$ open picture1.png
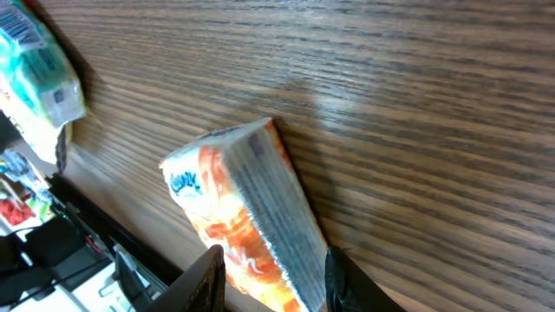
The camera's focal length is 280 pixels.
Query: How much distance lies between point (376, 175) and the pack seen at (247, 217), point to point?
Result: 4.1 cm
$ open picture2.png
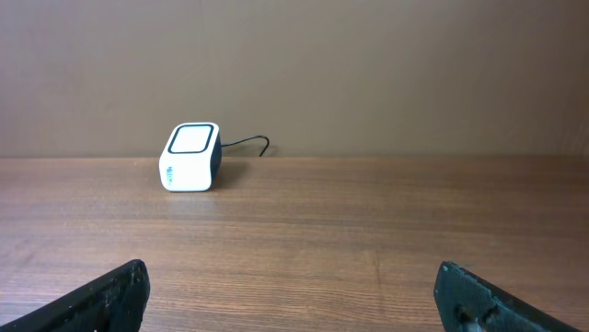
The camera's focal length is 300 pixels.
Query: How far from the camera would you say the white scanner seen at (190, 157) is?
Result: 50.4 cm
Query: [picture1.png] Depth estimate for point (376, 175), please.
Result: 8.2 cm
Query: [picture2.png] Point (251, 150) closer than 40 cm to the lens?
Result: No
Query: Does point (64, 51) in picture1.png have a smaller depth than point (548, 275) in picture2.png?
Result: Yes
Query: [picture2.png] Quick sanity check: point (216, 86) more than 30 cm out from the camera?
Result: Yes
